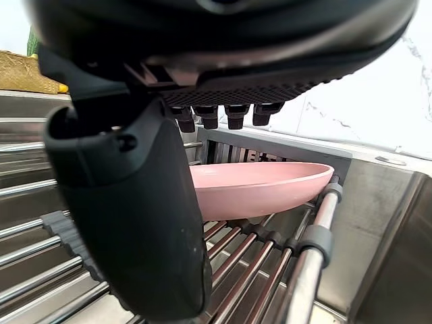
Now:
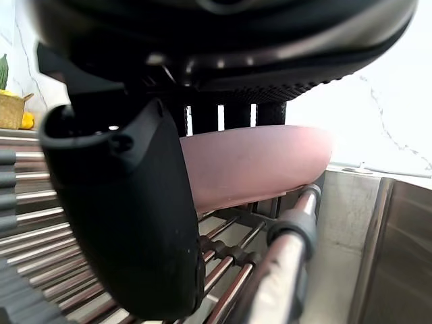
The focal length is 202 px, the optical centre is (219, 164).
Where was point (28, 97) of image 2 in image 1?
hidden
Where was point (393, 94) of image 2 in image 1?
out of view
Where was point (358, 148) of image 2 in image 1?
[398, 130]
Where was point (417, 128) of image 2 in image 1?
out of view
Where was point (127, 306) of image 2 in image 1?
on the gripper
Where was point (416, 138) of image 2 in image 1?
out of view
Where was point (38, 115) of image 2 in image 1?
hidden
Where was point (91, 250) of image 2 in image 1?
on the gripper
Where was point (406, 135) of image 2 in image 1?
out of view
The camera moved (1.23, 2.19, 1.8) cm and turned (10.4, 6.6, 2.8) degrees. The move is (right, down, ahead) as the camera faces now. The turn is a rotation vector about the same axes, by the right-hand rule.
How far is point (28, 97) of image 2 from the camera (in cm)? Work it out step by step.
Match in image 1: hidden, so can't triangulate
Estimated depth ≈ 74.7 cm
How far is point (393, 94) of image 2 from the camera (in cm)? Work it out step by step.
Match in image 1: out of view, so can't triangulate
Estimated depth ≈ 31.3 cm
